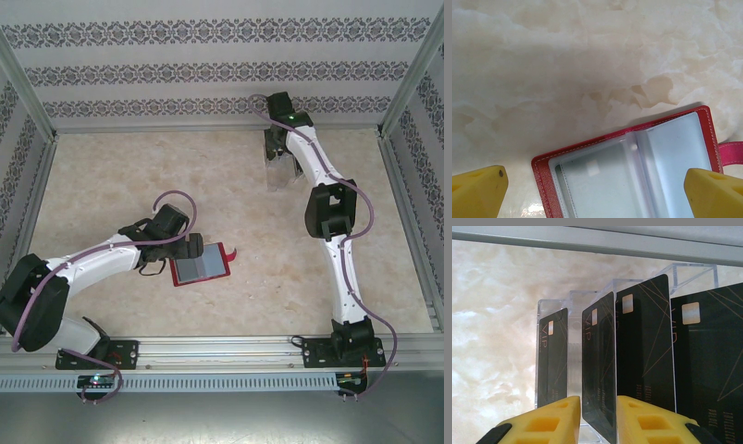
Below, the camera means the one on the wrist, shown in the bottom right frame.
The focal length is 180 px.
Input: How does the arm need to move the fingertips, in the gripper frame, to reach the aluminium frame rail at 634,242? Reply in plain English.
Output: 4.4 centimetres right, 8.2 centimetres up and 17.2 centimetres forward in the hand's frame.
